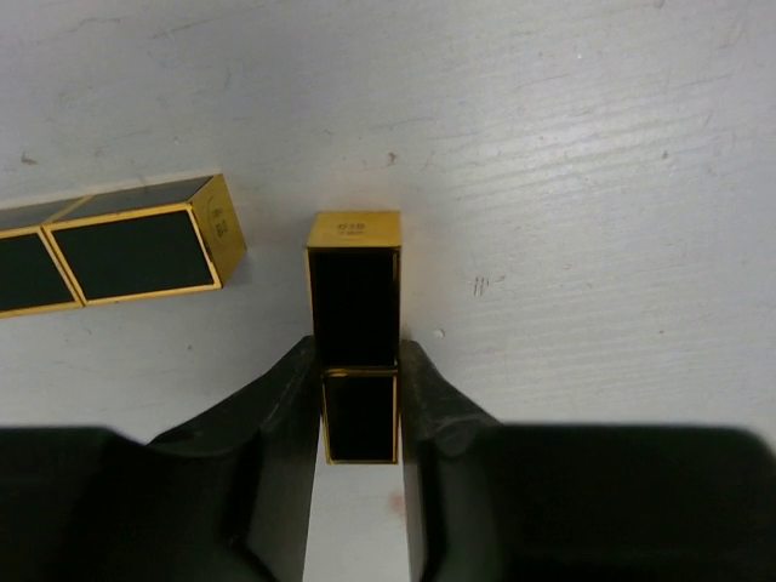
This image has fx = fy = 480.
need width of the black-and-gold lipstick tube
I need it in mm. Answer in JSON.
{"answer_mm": 22}
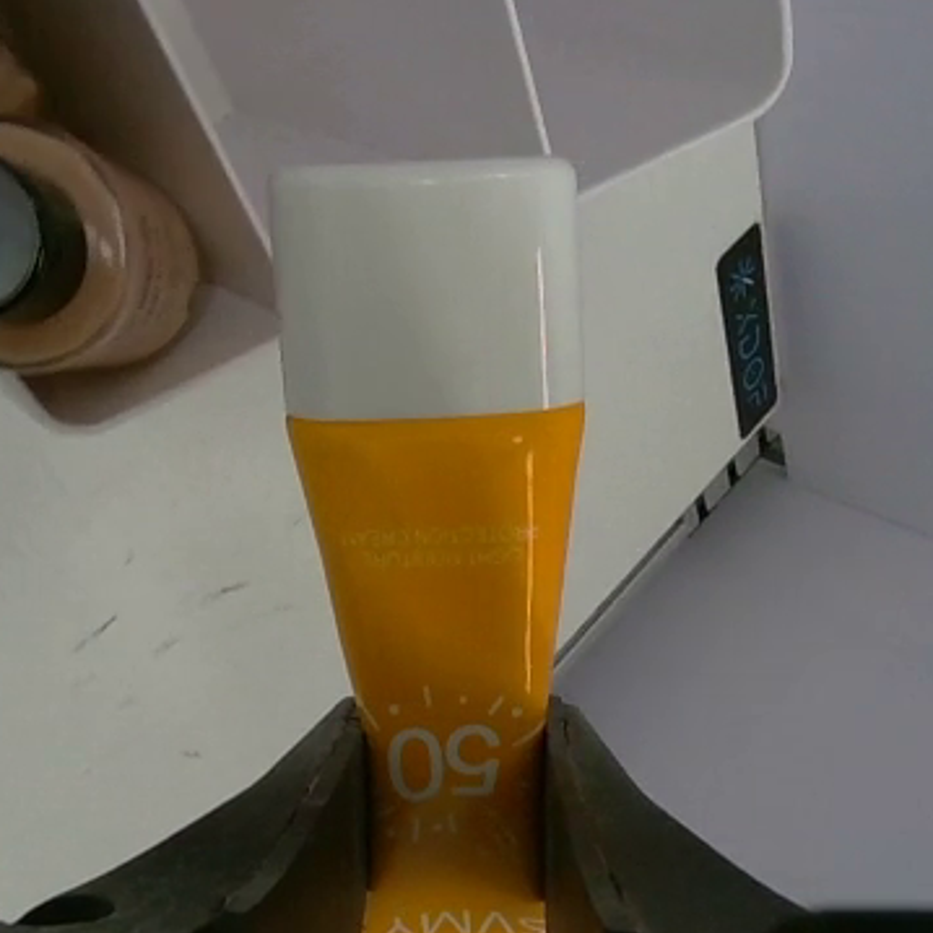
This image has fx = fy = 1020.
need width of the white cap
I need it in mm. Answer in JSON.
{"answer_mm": 33}
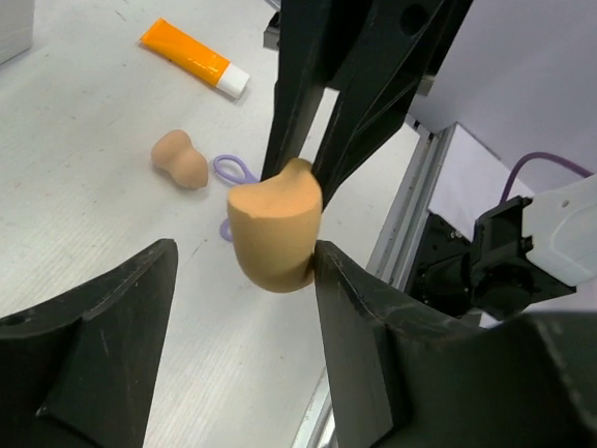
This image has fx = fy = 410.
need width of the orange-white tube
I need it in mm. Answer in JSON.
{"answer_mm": 34}
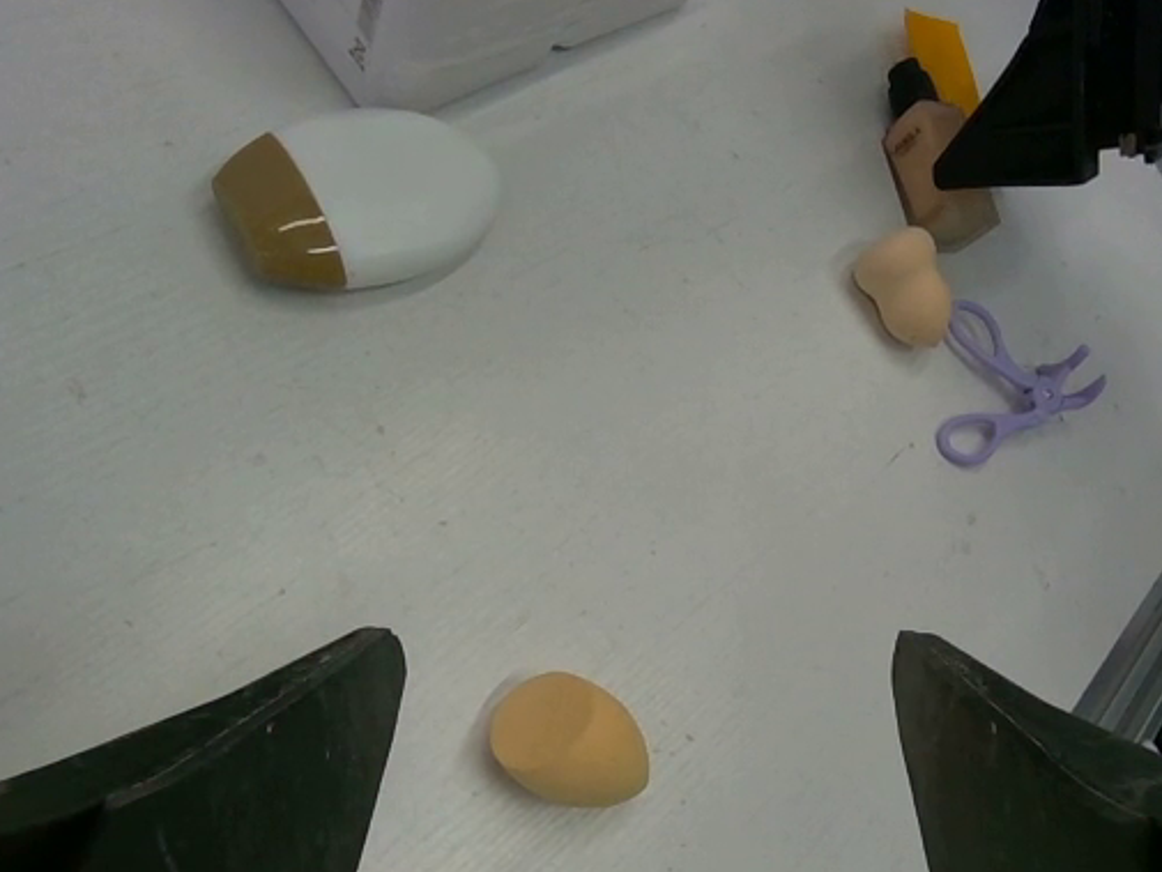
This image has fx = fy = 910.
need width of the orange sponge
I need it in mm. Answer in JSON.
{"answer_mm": 51}
